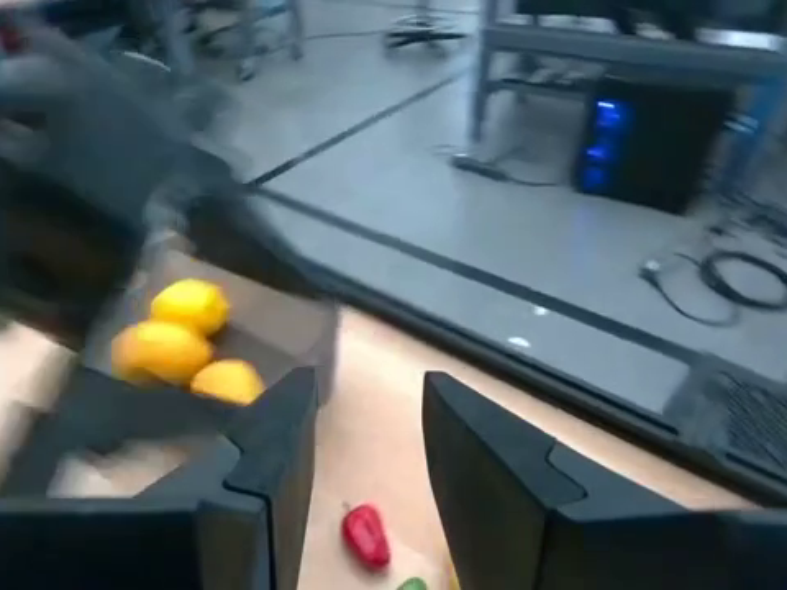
> If a robot asked for the item further left, in the camera's view, chose wrongly, which did it take, the lemon seen at <159, 349> or the red pepper seen at <363, 525>?
the red pepper
> Reading across the image the way English is read, which one comes earlier, the yellow fruit seen at <192, 304> or the red pepper seen at <363, 525>?
the yellow fruit
